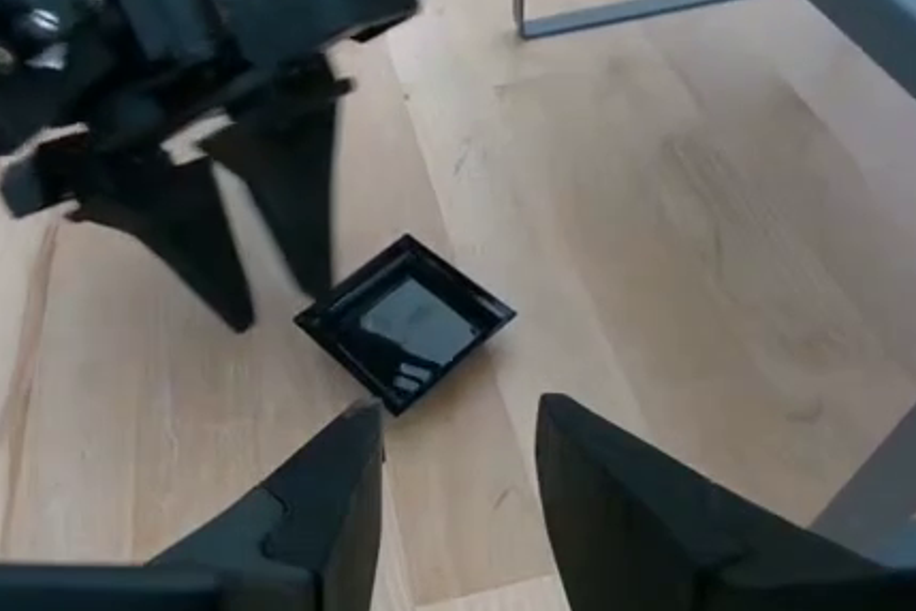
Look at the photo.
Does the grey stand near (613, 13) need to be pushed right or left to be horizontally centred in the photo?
Left.
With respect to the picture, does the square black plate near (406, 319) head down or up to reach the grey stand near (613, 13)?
Up.
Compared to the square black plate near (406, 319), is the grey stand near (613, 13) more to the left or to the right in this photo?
Right.
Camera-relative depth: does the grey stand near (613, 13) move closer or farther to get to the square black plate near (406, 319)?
Closer.
